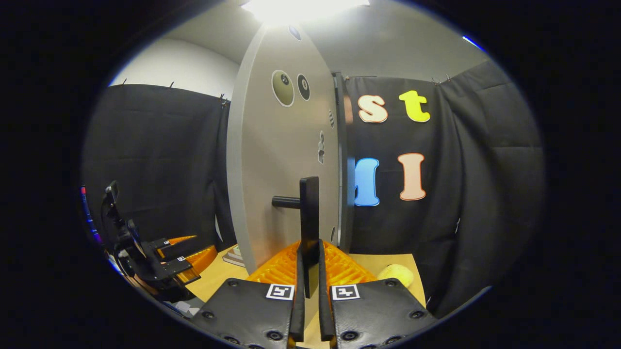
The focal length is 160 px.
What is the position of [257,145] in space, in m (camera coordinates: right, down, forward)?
(-0.044, -0.030, 0.118)

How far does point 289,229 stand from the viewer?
0.529 ft

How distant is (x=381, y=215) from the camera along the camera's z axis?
2.790 feet

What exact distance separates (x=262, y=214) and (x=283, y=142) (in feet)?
0.272

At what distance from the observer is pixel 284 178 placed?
0.510 feet

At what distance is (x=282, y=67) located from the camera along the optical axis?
0.140 meters

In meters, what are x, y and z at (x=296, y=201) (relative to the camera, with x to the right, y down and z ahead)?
(-0.013, 0.022, 0.129)

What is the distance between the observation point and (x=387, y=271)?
0.447 m

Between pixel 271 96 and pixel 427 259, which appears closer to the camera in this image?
pixel 271 96

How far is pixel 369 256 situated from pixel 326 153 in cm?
79.1

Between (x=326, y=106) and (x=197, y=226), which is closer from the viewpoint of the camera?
(x=326, y=106)

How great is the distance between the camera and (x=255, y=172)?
4.60 inches

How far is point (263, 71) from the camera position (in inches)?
4.42

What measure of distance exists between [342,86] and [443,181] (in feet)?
2.718

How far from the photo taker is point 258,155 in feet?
0.394

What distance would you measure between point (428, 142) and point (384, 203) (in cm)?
52.8

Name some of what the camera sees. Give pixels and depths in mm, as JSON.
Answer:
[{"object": "door", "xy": [281, 169], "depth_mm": 151}]

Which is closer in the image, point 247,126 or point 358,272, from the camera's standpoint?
point 358,272
